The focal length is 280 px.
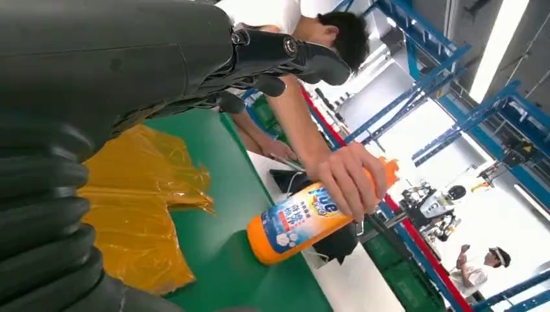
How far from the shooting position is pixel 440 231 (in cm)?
347.2

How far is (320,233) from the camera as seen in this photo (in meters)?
0.427

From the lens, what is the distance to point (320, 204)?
0.421 metres

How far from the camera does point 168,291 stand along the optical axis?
0.967 feet

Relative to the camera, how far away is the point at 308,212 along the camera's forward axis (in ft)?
1.392
